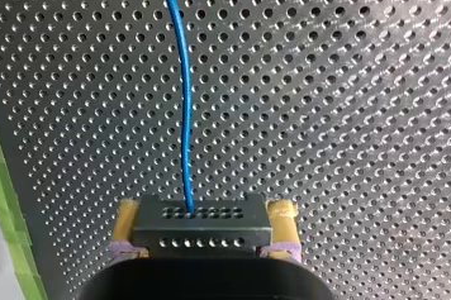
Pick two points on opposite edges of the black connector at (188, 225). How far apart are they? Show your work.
True size: about 4.0 cm
Endpoints: (133, 225), (269, 225)
Size in pixels = 269 - 133 = 136 px
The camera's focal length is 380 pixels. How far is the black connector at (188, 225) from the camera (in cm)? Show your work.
Depth = focal length * true size / size in pixels = 380 * 4.0 / 136 = 11.2 cm
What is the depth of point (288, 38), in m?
0.35
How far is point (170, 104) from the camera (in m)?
0.40
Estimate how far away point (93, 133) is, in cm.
43.6
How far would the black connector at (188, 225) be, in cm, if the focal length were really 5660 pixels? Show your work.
Depth = focal length * true size / size in pixels = 5660 * 4.0 / 136 = 166.5 cm
